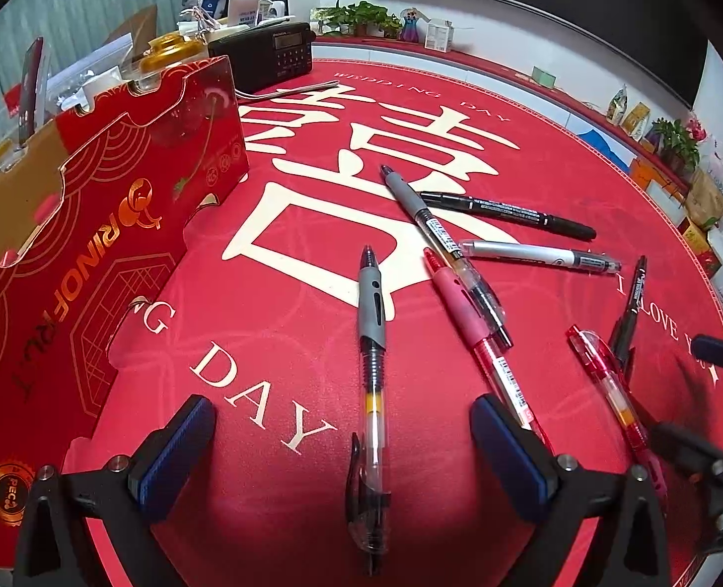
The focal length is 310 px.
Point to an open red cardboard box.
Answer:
(76, 249)

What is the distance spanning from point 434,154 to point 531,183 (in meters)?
0.087

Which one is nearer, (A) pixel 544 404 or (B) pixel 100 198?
(B) pixel 100 198

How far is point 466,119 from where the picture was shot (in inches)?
11.26

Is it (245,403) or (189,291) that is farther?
(189,291)

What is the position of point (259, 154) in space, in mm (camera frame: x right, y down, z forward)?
(-79, -113, 216)

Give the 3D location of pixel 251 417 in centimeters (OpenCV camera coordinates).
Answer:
(-4.3, 4.9, 10.7)

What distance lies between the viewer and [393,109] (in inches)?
11.12

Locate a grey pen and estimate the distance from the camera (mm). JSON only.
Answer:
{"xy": [428, 220], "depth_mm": 164}

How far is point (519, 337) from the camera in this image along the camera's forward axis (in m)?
0.134

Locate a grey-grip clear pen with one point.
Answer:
[372, 369]

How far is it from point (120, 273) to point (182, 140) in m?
0.074

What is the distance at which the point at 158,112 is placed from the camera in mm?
98

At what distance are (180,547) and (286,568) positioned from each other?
4.4 centimetres

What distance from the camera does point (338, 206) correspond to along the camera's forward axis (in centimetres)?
17.9

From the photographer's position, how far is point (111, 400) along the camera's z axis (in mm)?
102

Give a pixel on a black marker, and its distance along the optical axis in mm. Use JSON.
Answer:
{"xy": [507, 213], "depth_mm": 179}

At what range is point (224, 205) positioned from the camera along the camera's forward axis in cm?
17.8

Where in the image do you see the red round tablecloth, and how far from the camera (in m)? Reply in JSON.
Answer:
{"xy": [269, 319], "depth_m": 0.133}

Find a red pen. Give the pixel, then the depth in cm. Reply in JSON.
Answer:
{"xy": [473, 330], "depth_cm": 12.5}

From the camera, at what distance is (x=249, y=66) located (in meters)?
0.284

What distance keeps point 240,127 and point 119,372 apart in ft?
0.546

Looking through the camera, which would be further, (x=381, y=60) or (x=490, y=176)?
(x=381, y=60)
